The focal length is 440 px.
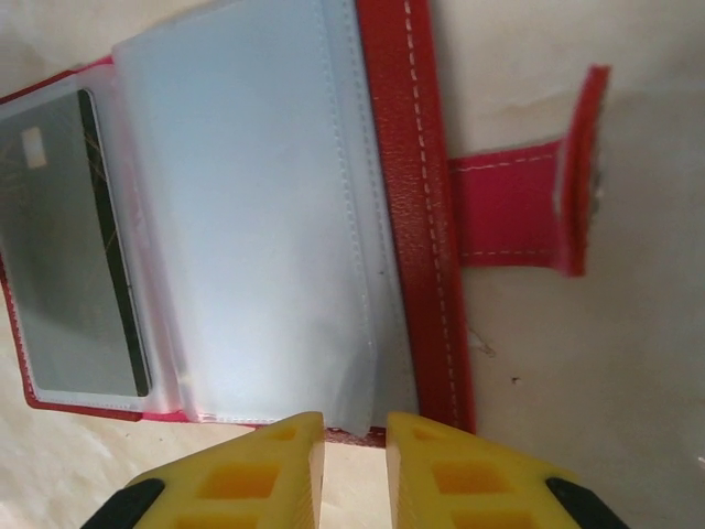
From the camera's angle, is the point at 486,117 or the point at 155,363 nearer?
the point at 486,117

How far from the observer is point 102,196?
0.118 meters

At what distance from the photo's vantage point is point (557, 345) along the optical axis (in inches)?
3.30

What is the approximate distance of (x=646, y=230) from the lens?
0.244 ft

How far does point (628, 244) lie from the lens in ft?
0.249

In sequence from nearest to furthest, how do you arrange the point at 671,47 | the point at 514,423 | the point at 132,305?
the point at 671,47 < the point at 514,423 < the point at 132,305

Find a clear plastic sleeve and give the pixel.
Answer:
(253,220)

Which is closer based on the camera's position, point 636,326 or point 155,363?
point 636,326

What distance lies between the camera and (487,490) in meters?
0.071

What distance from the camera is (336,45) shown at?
3.45 inches

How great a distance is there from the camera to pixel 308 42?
3.52 inches

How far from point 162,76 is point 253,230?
4.4 cm

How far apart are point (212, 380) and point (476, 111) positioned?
3.67 inches

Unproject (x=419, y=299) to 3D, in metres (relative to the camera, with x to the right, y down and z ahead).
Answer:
(0.014, 0.006, 0.091)

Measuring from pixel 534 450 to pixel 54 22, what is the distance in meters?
0.169

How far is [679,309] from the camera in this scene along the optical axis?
74 mm

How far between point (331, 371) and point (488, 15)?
0.263ft

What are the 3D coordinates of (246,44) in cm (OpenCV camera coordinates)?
(-2.3, -4.9, 9.5)
